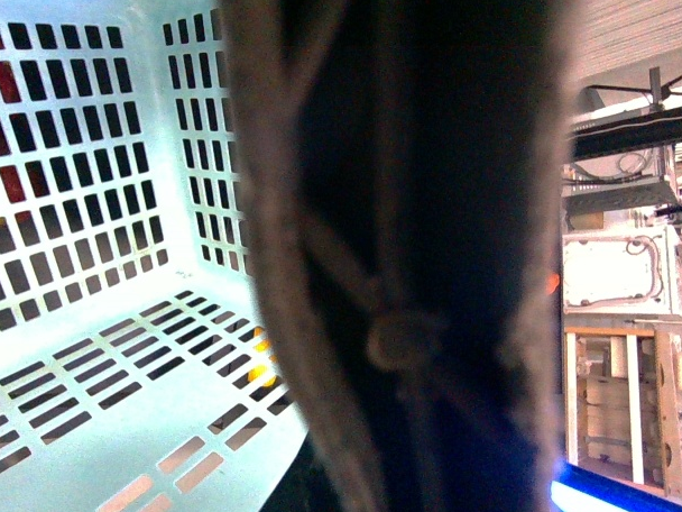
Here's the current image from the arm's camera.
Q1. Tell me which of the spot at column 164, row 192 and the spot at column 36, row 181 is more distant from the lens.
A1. Comparing how far the spot at column 164, row 192 and the spot at column 36, row 181 are from the camera, the farther is the spot at column 164, row 192.

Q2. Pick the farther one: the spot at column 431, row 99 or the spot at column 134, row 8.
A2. Looking at the spot at column 431, row 99 and the spot at column 134, row 8, the one further back is the spot at column 134, row 8.

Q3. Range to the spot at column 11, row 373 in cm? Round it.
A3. Relative to the camera, the spot at column 11, row 373 sits at a depth of 27 centimetres.

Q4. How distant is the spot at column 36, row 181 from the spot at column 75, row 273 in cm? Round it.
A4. A straight line from the spot at column 75, row 273 to the spot at column 36, row 181 would be 6 centimetres long.

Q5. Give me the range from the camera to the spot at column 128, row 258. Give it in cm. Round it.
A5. In camera coordinates, the spot at column 128, row 258 has a depth of 32 centimetres.

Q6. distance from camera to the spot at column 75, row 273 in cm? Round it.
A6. The camera sees the spot at column 75, row 273 at a depth of 29 centimetres.

